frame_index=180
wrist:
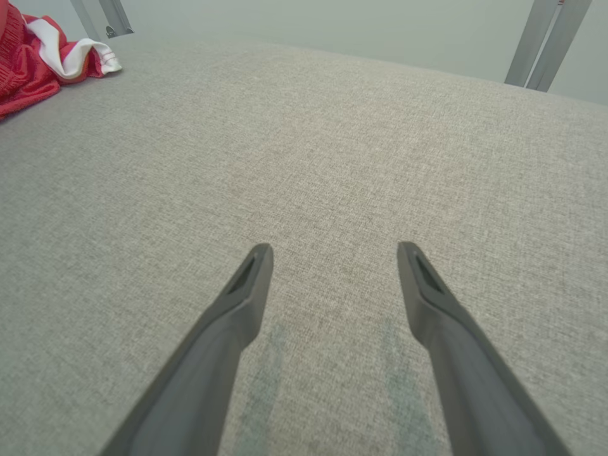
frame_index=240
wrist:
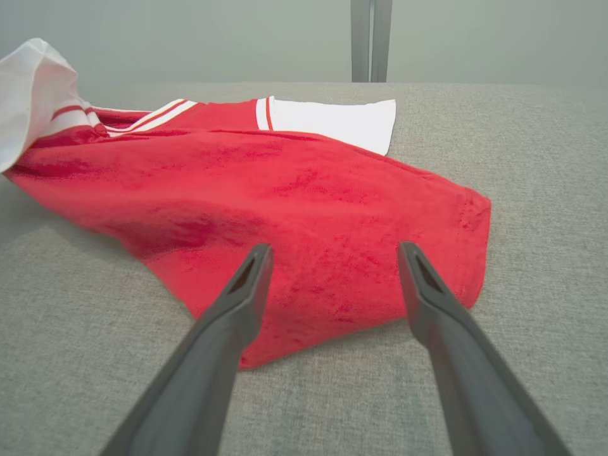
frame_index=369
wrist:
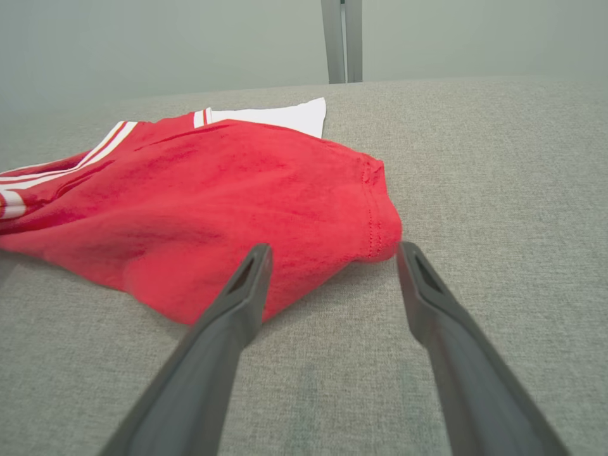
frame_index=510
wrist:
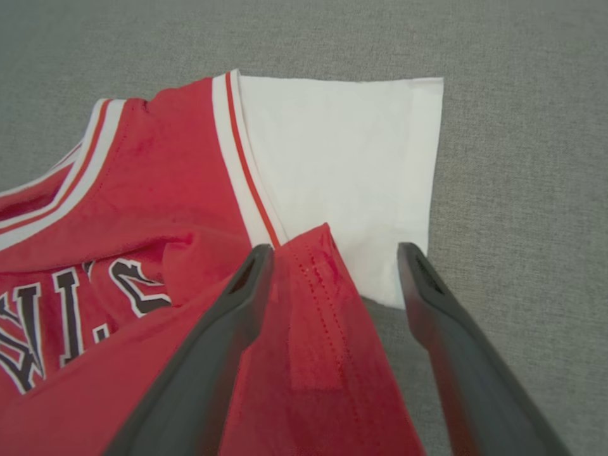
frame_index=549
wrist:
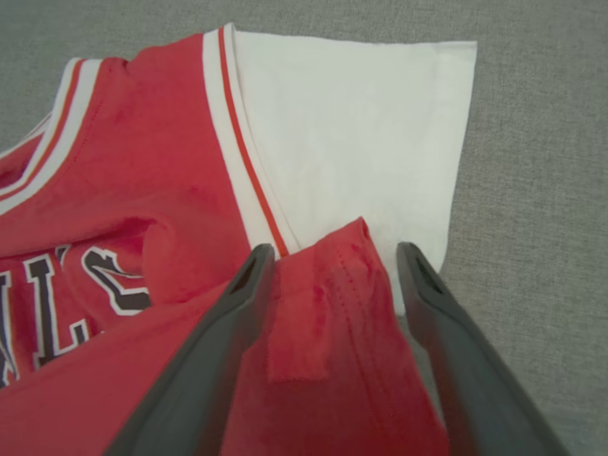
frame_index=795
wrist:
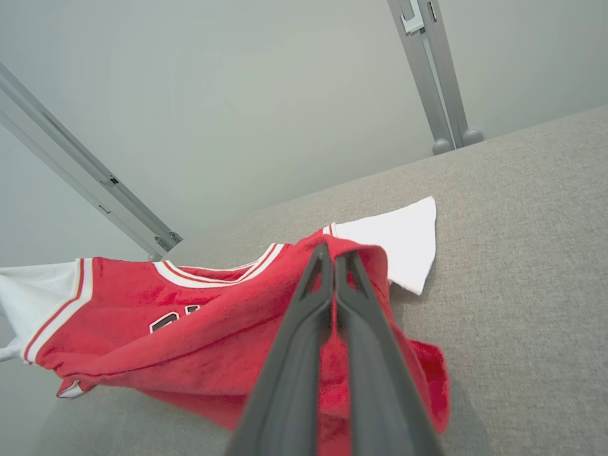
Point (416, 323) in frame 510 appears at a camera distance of 0.08 m.
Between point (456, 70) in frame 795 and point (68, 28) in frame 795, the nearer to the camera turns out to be point (456, 70) in frame 795.
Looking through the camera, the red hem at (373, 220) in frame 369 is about 0.17 m away.
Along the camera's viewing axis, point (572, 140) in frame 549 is 0.14 m out.
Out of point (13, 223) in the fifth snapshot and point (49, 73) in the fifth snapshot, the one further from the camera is point (49, 73) in the fifth snapshot.
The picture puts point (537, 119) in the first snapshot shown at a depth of 0.23 m.
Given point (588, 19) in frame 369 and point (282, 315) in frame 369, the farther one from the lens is point (588, 19) in frame 369.
